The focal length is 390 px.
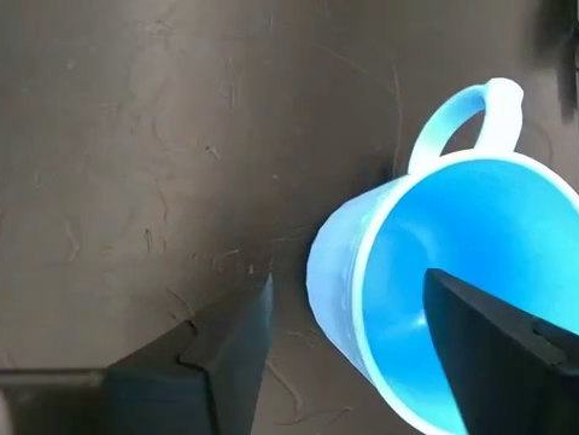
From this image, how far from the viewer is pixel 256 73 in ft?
0.663

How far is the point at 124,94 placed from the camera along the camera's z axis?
0.623ft

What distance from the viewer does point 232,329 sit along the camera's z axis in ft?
0.233

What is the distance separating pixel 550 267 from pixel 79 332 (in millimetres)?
194

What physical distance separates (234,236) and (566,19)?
0.250 meters

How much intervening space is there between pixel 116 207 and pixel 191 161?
0.131ft

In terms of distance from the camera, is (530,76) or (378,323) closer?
(378,323)

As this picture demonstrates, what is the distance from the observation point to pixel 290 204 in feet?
0.652

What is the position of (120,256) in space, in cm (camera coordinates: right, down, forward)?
(-7.7, 1.8, 18.3)

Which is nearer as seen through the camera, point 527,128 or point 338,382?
point 338,382

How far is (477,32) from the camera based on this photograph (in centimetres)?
22.7

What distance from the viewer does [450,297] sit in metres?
0.086

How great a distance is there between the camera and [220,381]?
0.065 m

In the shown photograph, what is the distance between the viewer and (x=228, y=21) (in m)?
0.202

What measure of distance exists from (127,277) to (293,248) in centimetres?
7.9

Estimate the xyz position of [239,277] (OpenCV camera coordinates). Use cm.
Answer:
(-2.4, 2.9, 19.1)

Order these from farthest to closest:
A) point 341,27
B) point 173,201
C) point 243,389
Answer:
1. point 341,27
2. point 173,201
3. point 243,389
